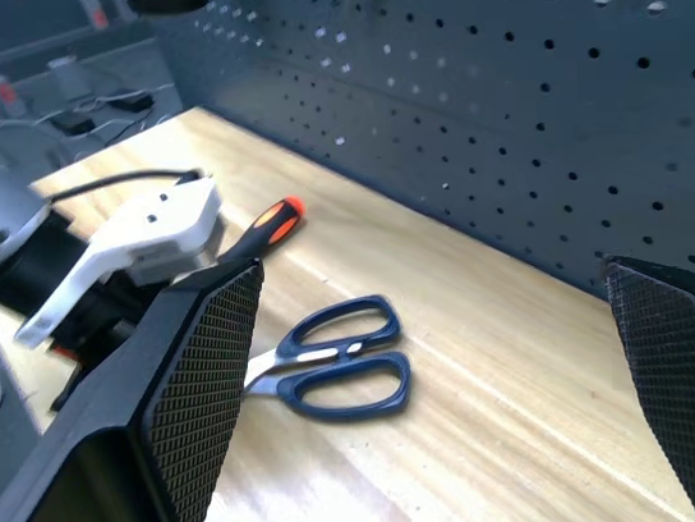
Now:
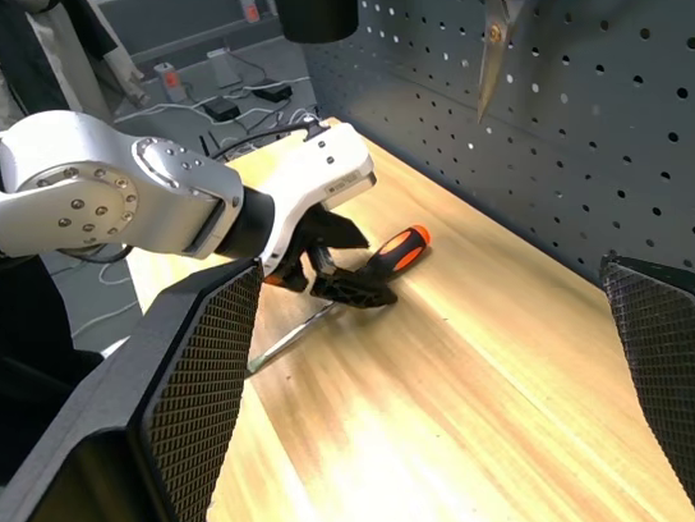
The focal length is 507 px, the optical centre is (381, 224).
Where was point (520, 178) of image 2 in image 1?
[385, 142]
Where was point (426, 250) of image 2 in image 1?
[300, 221]
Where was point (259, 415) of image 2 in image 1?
hidden
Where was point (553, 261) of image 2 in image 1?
[423, 218]
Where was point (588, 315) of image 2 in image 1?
[457, 260]
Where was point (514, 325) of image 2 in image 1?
[391, 277]
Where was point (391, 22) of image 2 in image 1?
out of view
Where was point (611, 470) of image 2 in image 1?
[487, 386]
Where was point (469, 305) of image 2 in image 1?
[348, 265]
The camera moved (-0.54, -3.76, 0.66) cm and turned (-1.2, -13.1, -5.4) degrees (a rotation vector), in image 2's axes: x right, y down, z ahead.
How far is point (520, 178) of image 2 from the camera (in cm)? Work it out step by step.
Same point in image 1: (385, 142)
Lens distortion: small
Without the rotation = (385, 142) rotated by (1.2, 13.1, 5.4) degrees = (512, 135)
Parallax in y = 135 - 178 = -43 px
Pixels from centre = 135 - 224 = -89 px
Depth = (focal length × move down - pixels from centre × move ahead) / parallax = (507 × (-3.76) - (-89) × 0.66) / (-43) = (-1906.32 - (-58.74)) / (-43) = -1847.58 / (-43) = 43.0 cm
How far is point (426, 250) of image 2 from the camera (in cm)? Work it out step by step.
Same point in image 1: (300, 221)
Lens distortion: small
Without the rotation = (300, 221) rotated by (1.2, 13.1, 5.4) degrees = (418, 208)
Parallax in y = 208 - 250 = -42 px
Pixels from centre = 208 - 224 = -16 px
Depth = (focal length × move down - pixels from centre × move ahead) / parallax = (507 × (-3.76) - (-16) × 0.66) / (-42) = (-1906.32 - (-10.56)) / (-42) = -1895.76 / (-42) = 45.1 cm
